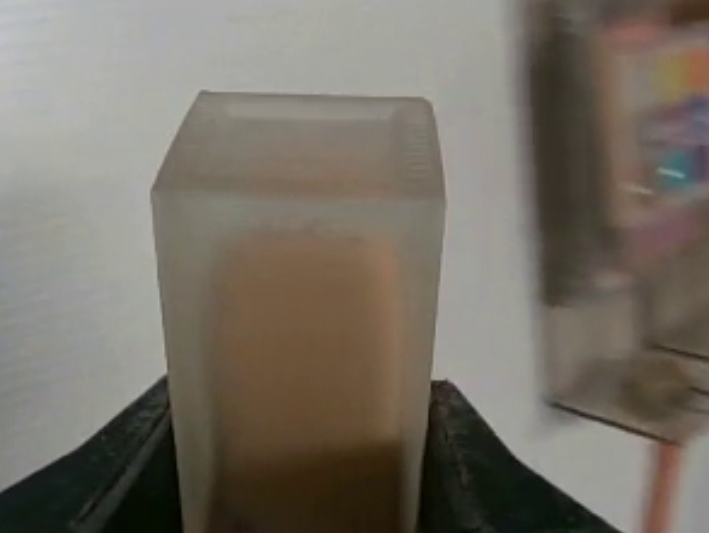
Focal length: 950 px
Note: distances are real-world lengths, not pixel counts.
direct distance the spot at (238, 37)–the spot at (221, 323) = 21.0 centimeters
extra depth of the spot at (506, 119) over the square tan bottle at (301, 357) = 27.9 centimeters
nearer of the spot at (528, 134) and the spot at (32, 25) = the spot at (32, 25)
